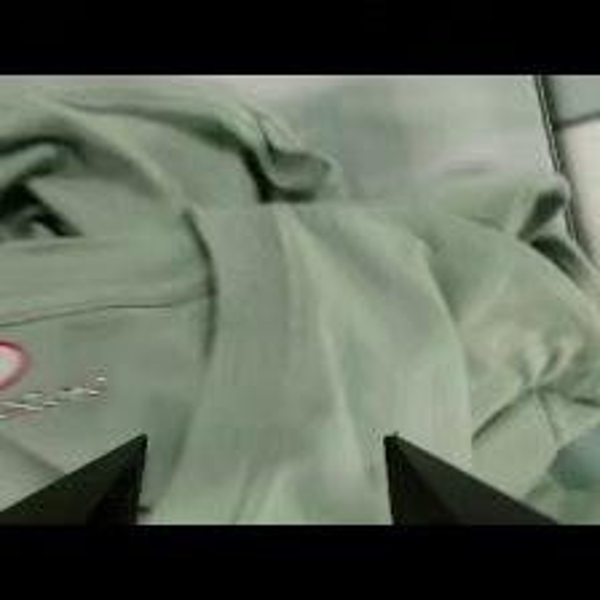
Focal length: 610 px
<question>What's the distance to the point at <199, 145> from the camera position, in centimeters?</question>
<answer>29 centimeters.</answer>
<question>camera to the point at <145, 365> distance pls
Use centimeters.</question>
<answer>27 centimeters.</answer>
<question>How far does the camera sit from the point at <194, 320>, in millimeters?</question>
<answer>279 millimeters.</answer>
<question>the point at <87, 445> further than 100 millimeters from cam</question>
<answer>Yes.</answer>
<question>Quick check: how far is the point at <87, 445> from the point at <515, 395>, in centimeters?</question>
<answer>21 centimeters.</answer>
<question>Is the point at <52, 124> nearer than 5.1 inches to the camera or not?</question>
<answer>No.</answer>
